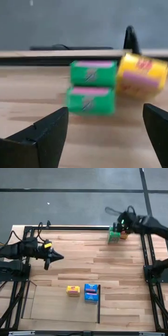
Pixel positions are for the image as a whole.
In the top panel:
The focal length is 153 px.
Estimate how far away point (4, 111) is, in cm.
37.7
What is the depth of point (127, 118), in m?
0.336
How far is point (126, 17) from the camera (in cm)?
139.3
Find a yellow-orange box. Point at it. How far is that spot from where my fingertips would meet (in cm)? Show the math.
Where the fingertips would meet: at (106, 110), depth: about 10.9 cm
Yellow-orange box: at (142, 74), depth: about 23.1 cm
Forward = object depth - fingertip depth = 23.1 - 10.9 = 12.2 cm
Right of the fingertips: about 6.7 cm
Down from the fingertips: about -3.3 cm
Distance = sqrt(forward^2 + right^2 + down^2) = sqrt(12.2^2 + 6.7^2 + (-3.3)^2) = 14.3 cm
